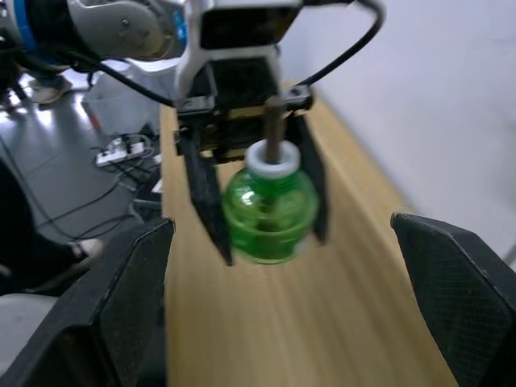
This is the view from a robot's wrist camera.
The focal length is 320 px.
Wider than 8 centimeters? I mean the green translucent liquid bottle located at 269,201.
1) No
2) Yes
1)
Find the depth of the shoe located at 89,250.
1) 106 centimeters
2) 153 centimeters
1)
